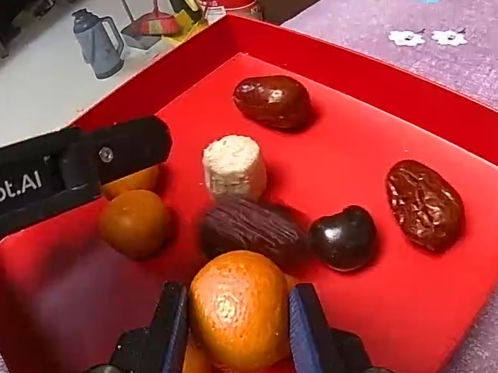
Input: Suppose the dark fruit @ (343, 238) slid a tiny bit left within the picture. Would its on-screen distance from the orange @ (240, 321) grow?
1: no
2: yes
Output: 1
Input: Which vertical edge of the picture, left or right, is furthest from the dark fruit @ (343, 238)?
1: right
2: left
Output: 2
Input: With only the camera's flash as light, would the orange @ (240, 321) receive less flash light than the dark fruit @ (343, 238)?
1: no
2: yes
Output: 1
